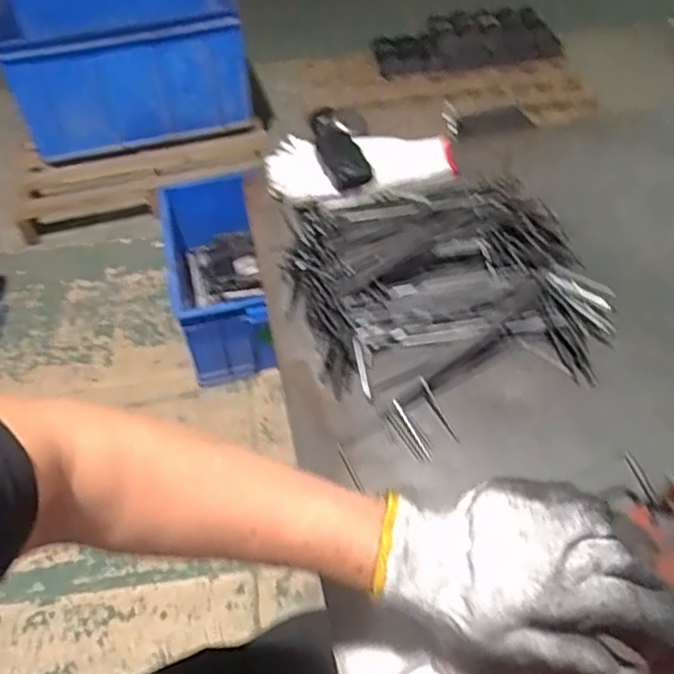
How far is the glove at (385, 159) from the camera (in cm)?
79.5
